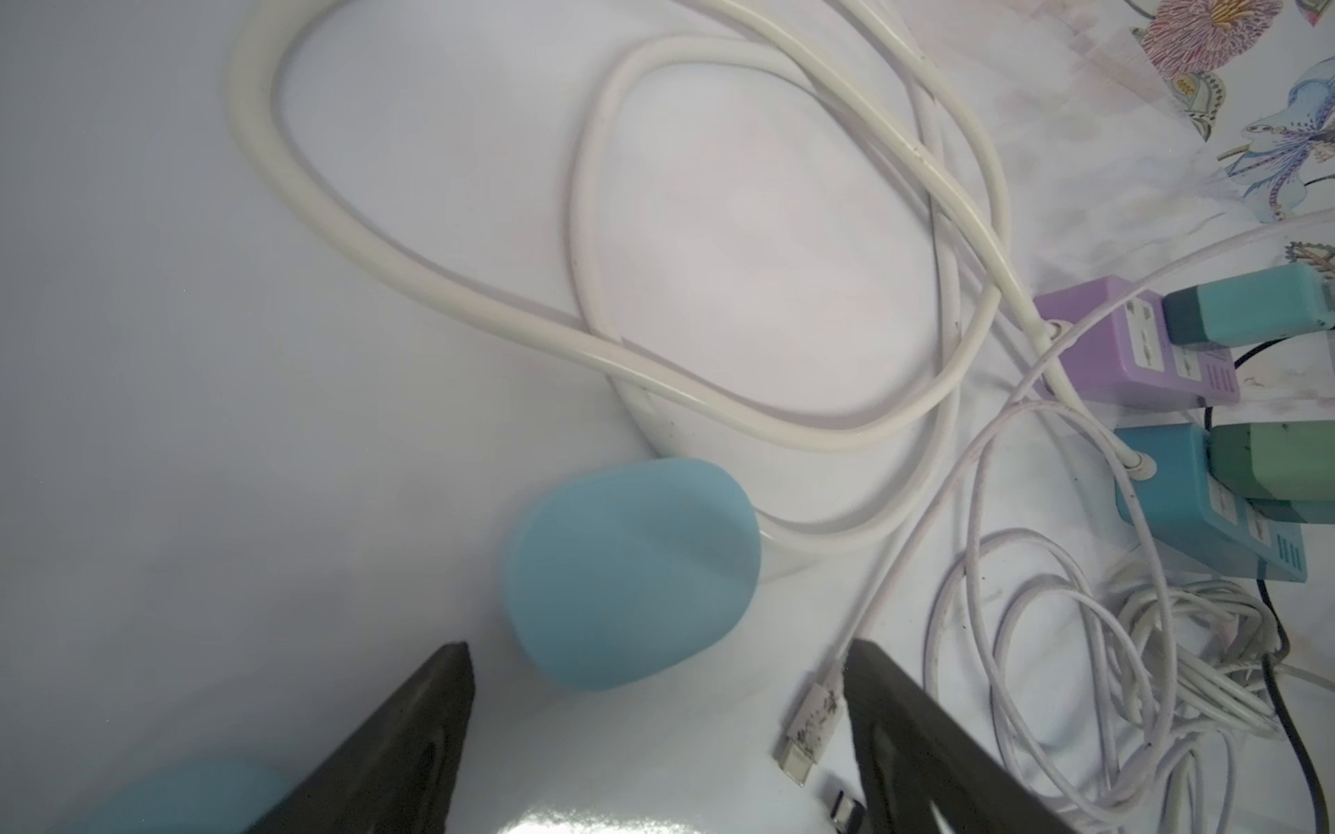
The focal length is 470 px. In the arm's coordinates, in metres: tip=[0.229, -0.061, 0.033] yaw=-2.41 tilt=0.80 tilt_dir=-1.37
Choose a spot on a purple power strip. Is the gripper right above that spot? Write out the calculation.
Purple power strip: pixel (1123, 363)
Where the gripper would land: (658, 668)
Gap right in the image ≈ 0.225 m
Gap up in the image ≈ 0.089 m
Image right, in the arm's axes = (cos(yaw), sin(yaw)) = (cos(-2.41), sin(-2.41)) = (-0.744, -0.668)
Image up, in the arm's axes = (-sin(yaw), cos(yaw)) = (0.668, -0.744)
Move = gap right × image right + gap up × image up = 0.225 × (-0.744, -0.668) + 0.089 × (0.668, -0.744) = (-0.108, -0.217) m
Goal = tip + move = (0.229, -0.061) + (-0.108, -0.217) = (0.121, -0.278) m
Length of the move = √((-0.108)² + (-0.217)²) = 0.242 m
Lined up (within 0.02 m)? 0.242 ≥ 0.02, so no
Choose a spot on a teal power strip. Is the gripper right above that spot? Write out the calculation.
Teal power strip: pixel (1189, 522)
Where the gripper would land: (658, 668)
Gap right in the image ≈ 0.293 m
Gap up in the image ≈ 0.022 m
Image right, in the arm's axes = (cos(yaw), sin(yaw)) = (cos(-2.41), sin(-2.41)) = (-0.744, -0.668)
Image up, in the arm's axes = (-sin(yaw), cos(yaw)) = (0.668, -0.744)
Move = gap right × image right + gap up × image up = 0.293 × (-0.744, -0.668) + 0.022 × (0.668, -0.744) = (-0.203, -0.212) m
Goal = tip + move = (0.229, -0.061) + (-0.203, -0.212) = (0.026, -0.273) m
Length of the move = √((-0.203)² + (-0.212)²) = 0.294 m
Lined up (within 0.02 m)? 0.294 ≥ 0.02, so no
